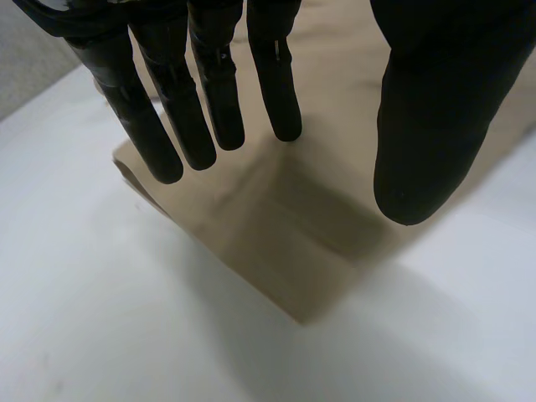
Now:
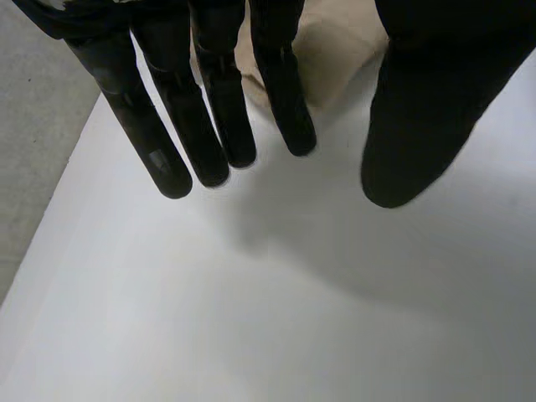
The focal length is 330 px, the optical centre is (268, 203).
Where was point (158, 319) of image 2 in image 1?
out of view
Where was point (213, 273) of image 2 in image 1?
[39, 228]
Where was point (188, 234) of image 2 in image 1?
[42, 200]
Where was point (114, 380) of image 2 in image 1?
out of view
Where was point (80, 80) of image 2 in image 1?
[49, 62]
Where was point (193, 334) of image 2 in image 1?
[1, 261]
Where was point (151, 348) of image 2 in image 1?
out of view
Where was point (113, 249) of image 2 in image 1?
out of view
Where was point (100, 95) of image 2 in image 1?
[61, 80]
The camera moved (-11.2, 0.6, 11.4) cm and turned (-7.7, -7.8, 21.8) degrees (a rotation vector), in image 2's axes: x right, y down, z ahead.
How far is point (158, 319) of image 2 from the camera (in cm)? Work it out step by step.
Match in image 1: out of view, so can't triangulate
Depth by eye ~ 21.4 cm
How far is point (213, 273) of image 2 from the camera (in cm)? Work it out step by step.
Match in image 1: (39, 228)
Lens distortion: small
With the camera's turn undone = (39, 228) rotated by (7.7, 7.8, -21.8) degrees = (117, 252)
Disparity in x = 117 - 213 = -96 px
Pixels from centre = 117 - 268 = -151 px
Depth = (focal length * move right - pixels from centre * move ahead) / disparity = (330 * (-11.2) - (-151) * 11.4) / (-96) = (-3696 - (-1721.4)) / (-96) = -1974.6 / (-96) = 20.6 cm
